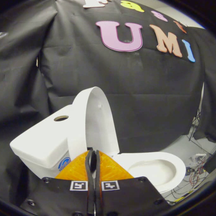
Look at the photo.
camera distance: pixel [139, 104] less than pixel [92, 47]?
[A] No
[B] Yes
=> [A] No
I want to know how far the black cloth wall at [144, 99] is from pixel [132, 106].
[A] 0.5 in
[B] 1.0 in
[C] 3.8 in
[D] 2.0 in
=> [C] 3.8 in
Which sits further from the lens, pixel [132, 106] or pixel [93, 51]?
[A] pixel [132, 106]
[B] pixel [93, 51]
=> [A] pixel [132, 106]
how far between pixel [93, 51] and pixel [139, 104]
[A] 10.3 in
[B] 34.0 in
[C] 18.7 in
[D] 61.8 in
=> [C] 18.7 in
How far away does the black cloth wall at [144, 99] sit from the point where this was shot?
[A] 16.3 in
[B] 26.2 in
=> [B] 26.2 in
